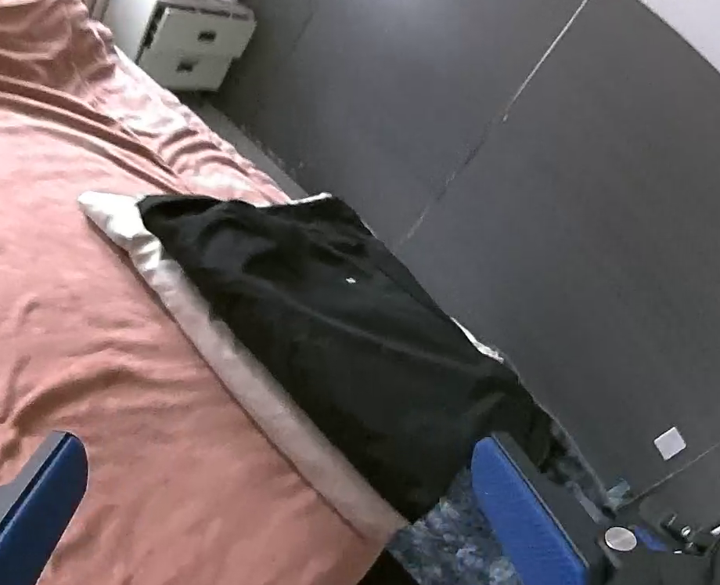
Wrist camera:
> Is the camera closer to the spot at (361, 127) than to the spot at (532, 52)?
no
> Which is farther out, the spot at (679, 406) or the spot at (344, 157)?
the spot at (344, 157)
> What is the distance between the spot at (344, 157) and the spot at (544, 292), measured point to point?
0.74 meters
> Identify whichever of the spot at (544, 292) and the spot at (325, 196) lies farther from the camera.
the spot at (544, 292)
